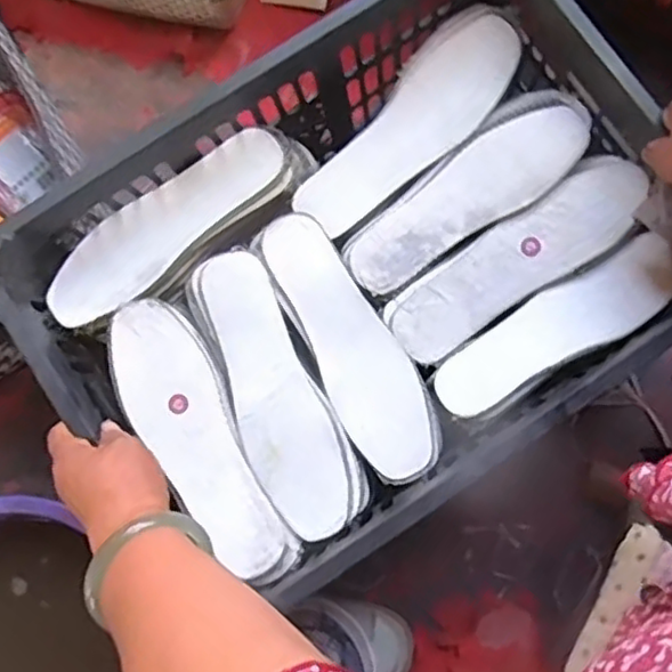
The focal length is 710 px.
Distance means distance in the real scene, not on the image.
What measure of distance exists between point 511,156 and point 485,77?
0.235ft

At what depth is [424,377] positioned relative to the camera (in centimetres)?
57.2

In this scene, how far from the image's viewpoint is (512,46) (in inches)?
22.67

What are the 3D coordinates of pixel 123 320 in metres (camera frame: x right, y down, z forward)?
(-0.162, -0.013, 0.556)

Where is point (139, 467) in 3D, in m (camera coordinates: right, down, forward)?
(-0.126, 0.084, 0.475)

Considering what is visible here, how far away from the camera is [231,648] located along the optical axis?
359mm

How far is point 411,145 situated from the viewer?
0.590 m

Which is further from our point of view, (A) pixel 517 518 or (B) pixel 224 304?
(A) pixel 517 518

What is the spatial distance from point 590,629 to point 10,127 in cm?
74.4

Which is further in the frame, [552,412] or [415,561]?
[415,561]

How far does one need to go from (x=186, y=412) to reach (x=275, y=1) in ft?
1.825

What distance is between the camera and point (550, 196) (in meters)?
0.567

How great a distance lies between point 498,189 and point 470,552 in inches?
15.50

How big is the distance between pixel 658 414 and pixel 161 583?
558mm

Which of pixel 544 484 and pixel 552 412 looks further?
pixel 544 484

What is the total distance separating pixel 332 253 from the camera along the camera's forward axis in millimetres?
578

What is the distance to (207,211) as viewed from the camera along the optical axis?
588 mm

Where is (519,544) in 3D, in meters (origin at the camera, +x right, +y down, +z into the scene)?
(0.193, 0.218, 0.751)

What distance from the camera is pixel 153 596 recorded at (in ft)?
1.298

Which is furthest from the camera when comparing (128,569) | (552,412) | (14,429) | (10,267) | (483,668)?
(14,429)

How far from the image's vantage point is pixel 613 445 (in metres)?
0.740

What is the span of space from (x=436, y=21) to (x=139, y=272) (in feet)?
1.103

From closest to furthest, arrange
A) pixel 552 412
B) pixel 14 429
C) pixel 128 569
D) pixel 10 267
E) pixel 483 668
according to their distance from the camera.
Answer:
1. pixel 128 569
2. pixel 552 412
3. pixel 10 267
4. pixel 483 668
5. pixel 14 429
